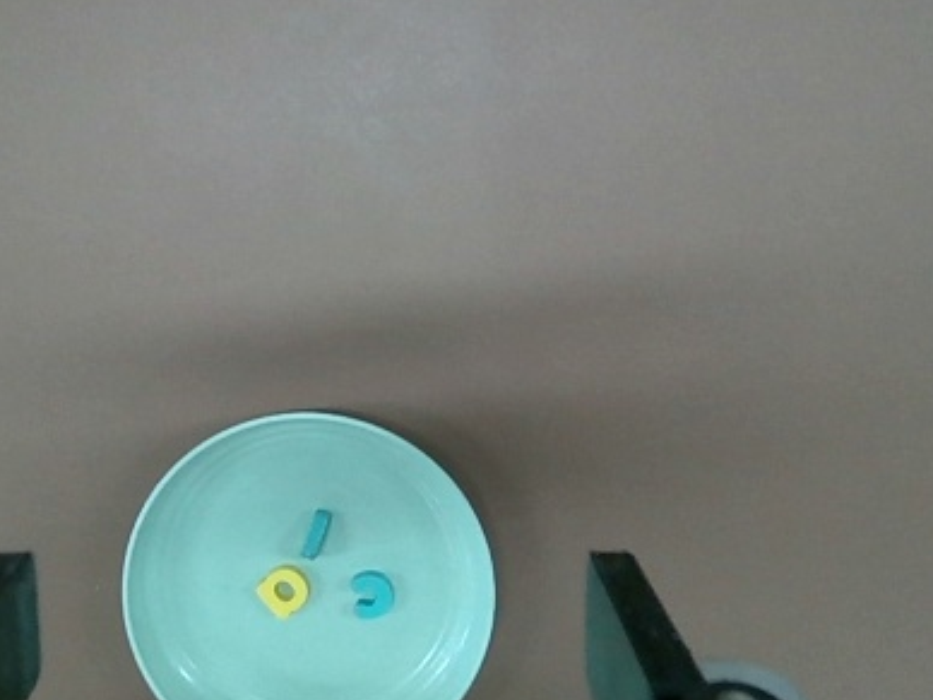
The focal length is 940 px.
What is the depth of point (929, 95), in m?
0.50
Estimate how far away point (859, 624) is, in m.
0.51
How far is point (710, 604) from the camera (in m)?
0.51
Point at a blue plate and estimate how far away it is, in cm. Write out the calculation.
Location: (330, 689)
Edge pixels: (123, 594), (494, 594)
Size in pixels = 494 - 123 = 371 px
True size ~ 19.7 cm
Depth = focal length * true size / size in pixels = 940 * 19.7 / 371 = 49.9 cm
